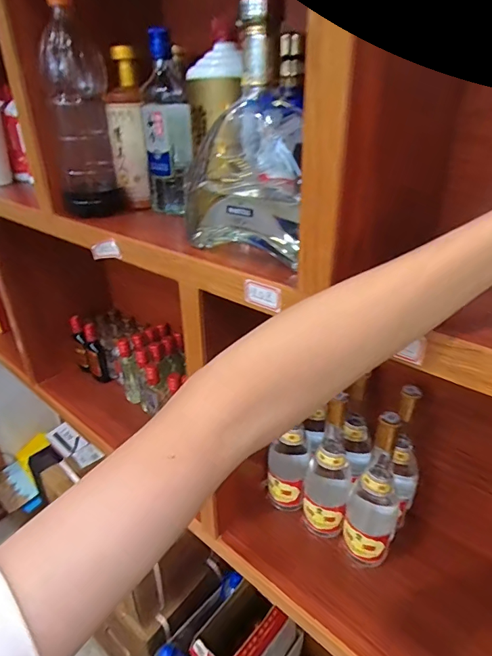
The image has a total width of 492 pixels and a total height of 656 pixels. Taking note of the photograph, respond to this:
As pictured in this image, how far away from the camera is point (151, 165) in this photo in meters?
0.621

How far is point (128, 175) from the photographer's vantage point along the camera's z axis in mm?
645

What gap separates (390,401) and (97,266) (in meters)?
0.817

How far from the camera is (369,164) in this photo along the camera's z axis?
0.338m

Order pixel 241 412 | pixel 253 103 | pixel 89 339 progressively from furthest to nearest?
1. pixel 89 339
2. pixel 253 103
3. pixel 241 412

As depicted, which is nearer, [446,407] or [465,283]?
[465,283]

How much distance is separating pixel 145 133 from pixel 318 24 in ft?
1.239

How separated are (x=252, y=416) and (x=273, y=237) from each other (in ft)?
0.764

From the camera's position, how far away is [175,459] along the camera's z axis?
0.719ft

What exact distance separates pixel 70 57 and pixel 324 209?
0.447 m

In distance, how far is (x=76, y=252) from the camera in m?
1.035

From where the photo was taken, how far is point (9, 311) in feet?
3.950

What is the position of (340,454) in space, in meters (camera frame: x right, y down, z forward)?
(0.140, 0.188, 0.623)

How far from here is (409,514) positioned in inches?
26.80

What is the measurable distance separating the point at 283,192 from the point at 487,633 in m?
0.648

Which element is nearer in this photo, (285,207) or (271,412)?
(271,412)

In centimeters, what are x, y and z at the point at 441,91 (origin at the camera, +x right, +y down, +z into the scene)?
(19.6, -23.7, 41.6)

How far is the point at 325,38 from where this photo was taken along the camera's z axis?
10.89 inches

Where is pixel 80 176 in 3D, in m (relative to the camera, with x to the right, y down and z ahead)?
(-0.246, -0.225, 0.611)

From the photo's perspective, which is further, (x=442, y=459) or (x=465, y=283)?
(x=442, y=459)

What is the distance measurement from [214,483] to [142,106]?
555 mm

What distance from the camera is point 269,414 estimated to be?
246 mm

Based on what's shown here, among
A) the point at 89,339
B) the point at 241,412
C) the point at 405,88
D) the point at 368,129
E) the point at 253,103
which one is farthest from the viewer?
the point at 89,339
